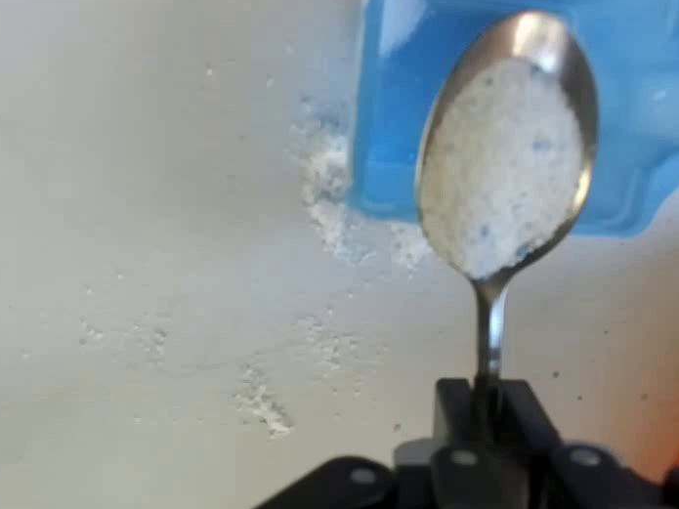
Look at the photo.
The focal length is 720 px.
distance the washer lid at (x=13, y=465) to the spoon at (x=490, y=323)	0.16 m
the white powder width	0.03 m
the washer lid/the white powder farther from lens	the washer lid
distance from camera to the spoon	0.17 m
